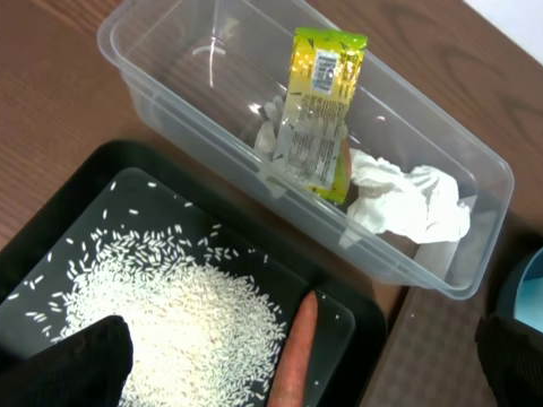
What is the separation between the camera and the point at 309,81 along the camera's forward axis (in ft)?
0.938

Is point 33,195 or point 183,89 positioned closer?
point 33,195

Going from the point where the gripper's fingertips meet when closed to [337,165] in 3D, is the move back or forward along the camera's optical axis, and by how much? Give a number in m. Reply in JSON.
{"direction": "forward", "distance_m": 0.203}

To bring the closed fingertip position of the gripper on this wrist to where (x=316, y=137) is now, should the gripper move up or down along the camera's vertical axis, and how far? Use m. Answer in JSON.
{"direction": "up", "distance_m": 0.086}

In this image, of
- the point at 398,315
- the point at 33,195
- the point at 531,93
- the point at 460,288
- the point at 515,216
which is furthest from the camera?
the point at 531,93

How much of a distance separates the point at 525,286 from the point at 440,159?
16.6 centimetres

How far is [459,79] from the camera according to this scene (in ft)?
1.433

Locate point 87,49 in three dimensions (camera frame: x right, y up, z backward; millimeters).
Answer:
(-159, 135, -333)

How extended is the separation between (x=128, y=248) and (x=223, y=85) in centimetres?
17.2

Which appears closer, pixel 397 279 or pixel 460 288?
pixel 460 288

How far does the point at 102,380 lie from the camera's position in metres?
0.090

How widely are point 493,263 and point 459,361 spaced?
0.372 feet

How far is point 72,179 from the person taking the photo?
273 millimetres

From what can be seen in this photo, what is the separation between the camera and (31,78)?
1.037 ft

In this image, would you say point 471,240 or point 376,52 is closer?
point 471,240

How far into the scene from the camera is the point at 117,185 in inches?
12.18

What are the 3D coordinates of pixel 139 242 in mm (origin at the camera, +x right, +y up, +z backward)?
(-105, -31, -304)

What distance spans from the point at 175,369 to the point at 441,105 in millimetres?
391

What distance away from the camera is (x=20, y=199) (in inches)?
11.56

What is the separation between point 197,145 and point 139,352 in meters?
0.164

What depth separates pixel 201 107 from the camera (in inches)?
13.62

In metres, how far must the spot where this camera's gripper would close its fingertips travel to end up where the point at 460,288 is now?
0.214

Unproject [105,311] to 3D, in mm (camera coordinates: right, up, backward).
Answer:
(-124, -82, -287)

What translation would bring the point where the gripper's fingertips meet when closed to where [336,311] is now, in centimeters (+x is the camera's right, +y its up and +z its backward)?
(5.2, -6.4, -23.5)

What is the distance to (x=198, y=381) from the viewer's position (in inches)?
11.42

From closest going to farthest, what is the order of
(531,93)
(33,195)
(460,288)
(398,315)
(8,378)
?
(8,378), (460,288), (33,195), (398,315), (531,93)

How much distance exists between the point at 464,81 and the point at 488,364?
1.455 feet
